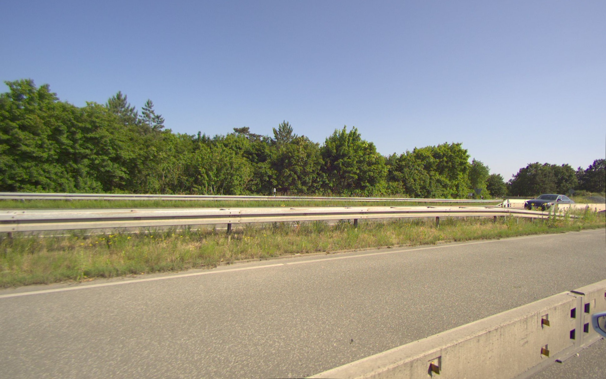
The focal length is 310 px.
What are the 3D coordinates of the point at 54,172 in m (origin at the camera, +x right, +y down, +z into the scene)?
(-16.18, -1.17, 20.02)

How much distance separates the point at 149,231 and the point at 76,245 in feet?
4.13

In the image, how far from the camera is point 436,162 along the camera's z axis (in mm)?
47165

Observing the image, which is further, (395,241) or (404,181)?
(404,181)

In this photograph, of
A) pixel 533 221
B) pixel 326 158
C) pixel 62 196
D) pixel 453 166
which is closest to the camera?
pixel 533 221

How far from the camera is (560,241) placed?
9.63 metres

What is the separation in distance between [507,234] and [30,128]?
2712 cm

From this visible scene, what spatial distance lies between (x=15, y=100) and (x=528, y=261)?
2627 cm

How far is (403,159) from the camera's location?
43.8 m

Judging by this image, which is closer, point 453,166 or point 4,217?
point 4,217

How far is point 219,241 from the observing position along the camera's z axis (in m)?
6.81

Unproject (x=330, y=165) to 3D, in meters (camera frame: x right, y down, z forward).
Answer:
(2.81, -2.77, 34.87)

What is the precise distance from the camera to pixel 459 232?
1010cm

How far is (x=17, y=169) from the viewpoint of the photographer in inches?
744

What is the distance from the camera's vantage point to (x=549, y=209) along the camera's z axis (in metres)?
15.7

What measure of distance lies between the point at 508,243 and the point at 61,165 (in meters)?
24.6

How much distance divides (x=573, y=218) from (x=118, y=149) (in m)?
27.4

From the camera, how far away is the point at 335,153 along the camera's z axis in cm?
3383

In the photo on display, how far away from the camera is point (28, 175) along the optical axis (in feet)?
64.4

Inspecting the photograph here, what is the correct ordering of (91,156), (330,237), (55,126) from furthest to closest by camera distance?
(91,156)
(55,126)
(330,237)

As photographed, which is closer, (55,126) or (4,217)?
(4,217)

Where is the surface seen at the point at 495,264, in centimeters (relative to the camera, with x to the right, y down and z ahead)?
(392, 143, 639)

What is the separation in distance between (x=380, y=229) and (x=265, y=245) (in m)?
3.99
